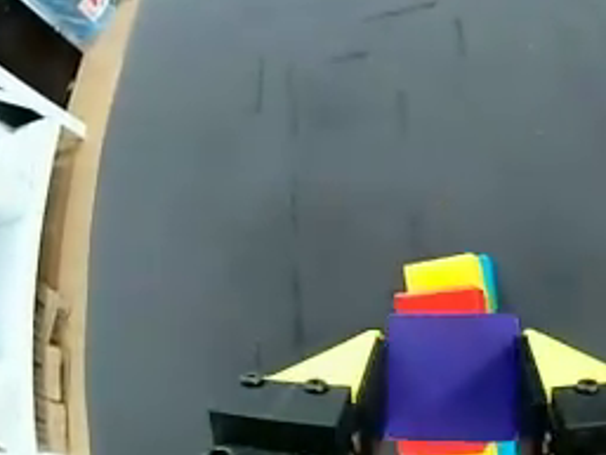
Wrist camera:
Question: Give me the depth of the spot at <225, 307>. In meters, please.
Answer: 0.355 m.

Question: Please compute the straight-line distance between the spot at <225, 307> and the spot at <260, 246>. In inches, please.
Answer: 2.0 in.

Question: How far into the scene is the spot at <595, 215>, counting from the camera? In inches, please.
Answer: 10.1 in.

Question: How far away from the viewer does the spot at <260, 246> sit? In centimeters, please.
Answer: 35.4 cm.

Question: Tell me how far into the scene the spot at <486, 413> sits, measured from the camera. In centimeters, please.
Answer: 10.1 cm.

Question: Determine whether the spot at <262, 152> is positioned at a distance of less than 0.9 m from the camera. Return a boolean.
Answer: True

